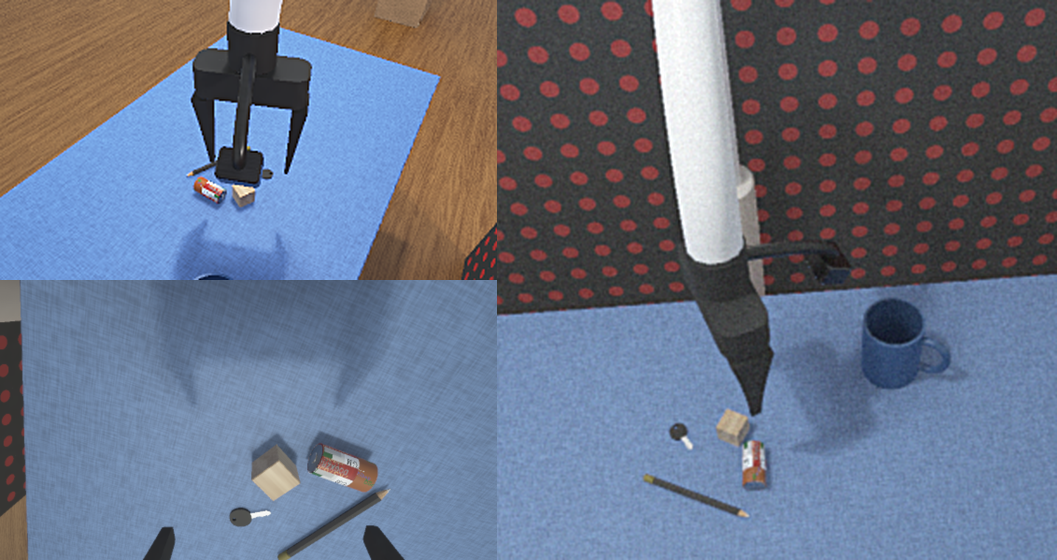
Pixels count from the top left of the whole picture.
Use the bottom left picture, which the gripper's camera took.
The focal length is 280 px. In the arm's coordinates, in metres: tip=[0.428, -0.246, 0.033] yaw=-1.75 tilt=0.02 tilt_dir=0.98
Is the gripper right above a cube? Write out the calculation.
Cube: pixel (275, 473)
Spot straight below the gripper: (263, 446)
Gap right in the image ≈ 0.009 m
Gap up in the image ≈ -0.010 m
Image right, in the arm's axes = (cos(yaw), sin(yaw)) = (cos(-1.75), sin(-1.75)) = (-0.178, -0.984)
Image up, in the arm's axes = (-sin(yaw), cos(yaw)) = (0.984, -0.178)
Move = gap right * image right + gap up * image up = 0.009 * (-0.178, -0.984) + (-0.010) * (0.984, -0.178) = (-0.011, -0.007) m
New position = tip + move = (0.428, -0.246) + (-0.011, -0.007) = (0.417, -0.253) m
Distance to move = sqrt((-0.011)^2 + (-0.007)^2) = 0.013 m
Lined up (within 0.02 m)? 0.013 < 0.02, so yes
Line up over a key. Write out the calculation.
Key: pixel (245, 516)
Spot straight below the gripper: (263, 446)
Gap right in the image ≈ -0.016 m
Gap up in the image ≈ -0.076 m
Image right, in the arm's axes = (cos(yaw), sin(yaw)) = (cos(-1.75), sin(-1.75)) = (-0.178, -0.984)
Image up, in the arm's axes = (-sin(yaw), cos(yaw)) = (0.984, -0.178)
Move = gap right * image right + gap up * image up = -0.016 * (-0.178, -0.984) + (-0.076) * (0.984, -0.178) = (-0.072, 0.029) m
New position = tip + move = (0.428, -0.246) + (-0.072, 0.029) = (0.356, -0.217) m
Distance to move = sqrt((-0.072)^2 + 0.029^2) = 0.078 m
Lined up before the move (within 0.02 m)? 0.078 >= 0.02, so no
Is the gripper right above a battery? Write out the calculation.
Battery: pixel (342, 468)
Spot straight below the gripper: (263, 446)
Gap right in the image ≈ 0.061 m
Gap up in the image ≈ -0.006 m
Image right, in the arm's axes = (cos(yaw), sin(yaw)) = (cos(-1.75), sin(-1.75)) = (-0.178, -0.984)
Image up, in the arm's axes = (-sin(yaw), cos(yaw)) = (0.984, -0.178)
Move = gap right * image right + gap up * image up = 0.061 * (-0.178, -0.984) + (-0.006) * (0.984, -0.178) = (-0.017, -0.059) m
New position = tip + move = (0.428, -0.246) + (-0.017, -0.059) = (0.411, -0.305) m
Distance to move = sqrt((-0.017)^2 + (-0.059)^2) = 0.061 m
Lined up (within 0.02 m)? 0.061 >= 0.02, so no
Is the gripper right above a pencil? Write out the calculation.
Pencil: pixel (332, 524)
Spot straight below the gripper: (263, 446)
Gap right in the image ≈ 0.070 m
Gap up in the image ≈ -0.081 m
Image right, in the arm's axes = (cos(yaw), sin(yaw)) = (cos(-1.75), sin(-1.75)) = (-0.178, -0.984)
Image up, in the arm's axes = (-sin(yaw), cos(yaw)) = (0.984, -0.178)
Move = gap right * image right + gap up * image up = 0.070 * (-0.178, -0.984) + (-0.081) * (0.984, -0.178) = (-0.092, -0.054) m
New position = tip + move = (0.428, -0.246) + (-0.092, -0.054) = (0.336, -0.300) m
Distance to move = sqrt((-0.092)^2 + (-0.054)^2) = 0.107 m
Lined up (within 0.02 m)? 0.107 >= 0.02, so no
